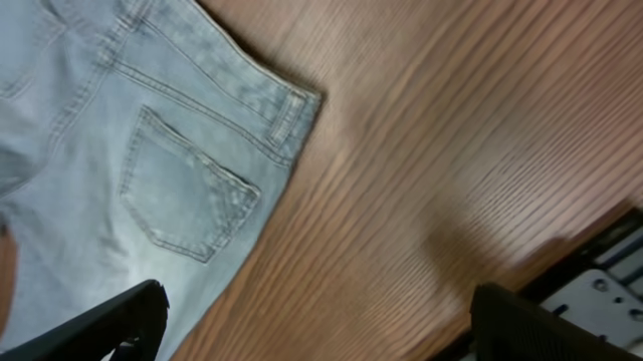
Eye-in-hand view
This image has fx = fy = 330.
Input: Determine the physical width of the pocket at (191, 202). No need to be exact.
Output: 132 mm.
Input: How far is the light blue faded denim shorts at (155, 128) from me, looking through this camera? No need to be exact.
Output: 305 mm.
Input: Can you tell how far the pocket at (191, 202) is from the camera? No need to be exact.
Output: 323 mm.
